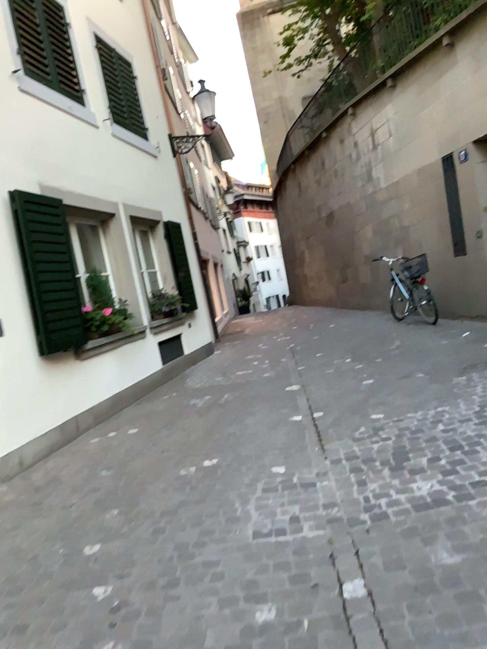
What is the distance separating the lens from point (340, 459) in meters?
3.64

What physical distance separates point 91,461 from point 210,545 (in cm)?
194

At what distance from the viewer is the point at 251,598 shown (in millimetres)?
2242

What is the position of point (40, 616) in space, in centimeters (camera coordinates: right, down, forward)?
(-88, 131, 236)

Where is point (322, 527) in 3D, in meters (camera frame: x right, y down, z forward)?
(0.41, 1.07, 2.76)

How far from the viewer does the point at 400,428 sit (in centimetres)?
394

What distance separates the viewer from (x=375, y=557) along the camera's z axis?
7.84 feet

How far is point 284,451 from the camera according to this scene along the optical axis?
13.1ft

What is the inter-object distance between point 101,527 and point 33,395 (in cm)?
197

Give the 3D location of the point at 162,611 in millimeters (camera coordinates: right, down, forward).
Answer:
(-332, 1220, 2242)

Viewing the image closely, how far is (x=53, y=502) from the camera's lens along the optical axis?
3.66 meters

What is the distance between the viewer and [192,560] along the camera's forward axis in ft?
8.61

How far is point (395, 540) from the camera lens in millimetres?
2498

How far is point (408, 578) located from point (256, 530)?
89cm

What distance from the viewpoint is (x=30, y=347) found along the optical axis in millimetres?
4832
